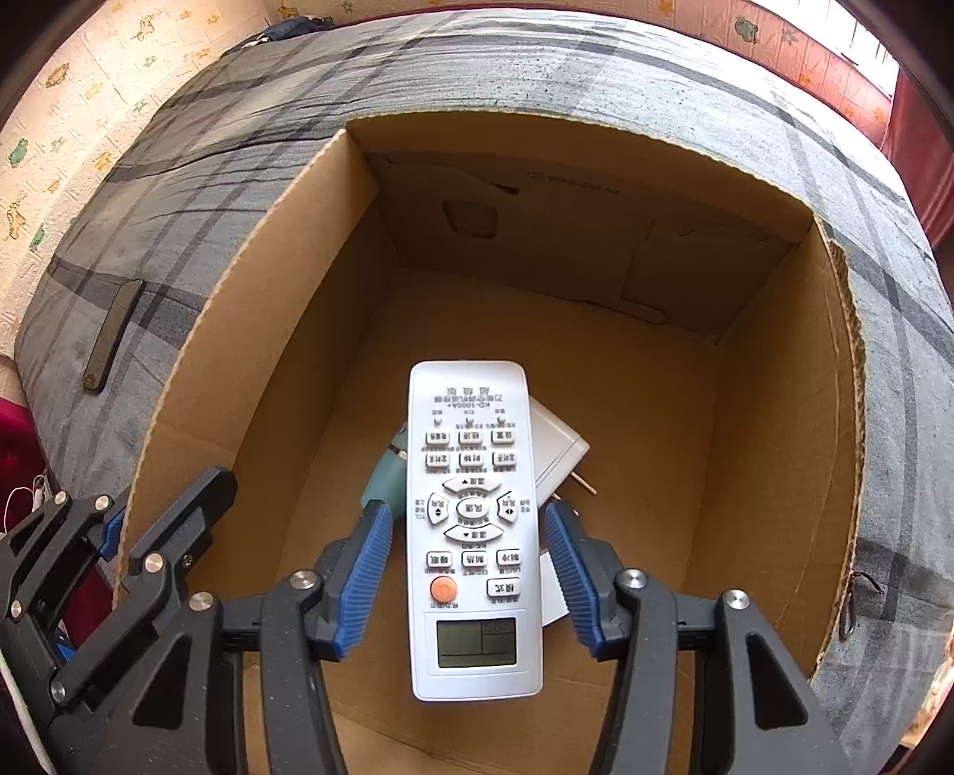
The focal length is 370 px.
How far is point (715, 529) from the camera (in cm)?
13.7
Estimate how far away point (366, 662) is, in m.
0.160
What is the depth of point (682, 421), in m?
0.174
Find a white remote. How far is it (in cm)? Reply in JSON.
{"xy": [471, 501], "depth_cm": 11.5}
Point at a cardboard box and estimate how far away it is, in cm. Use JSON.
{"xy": [671, 302], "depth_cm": 17.4}
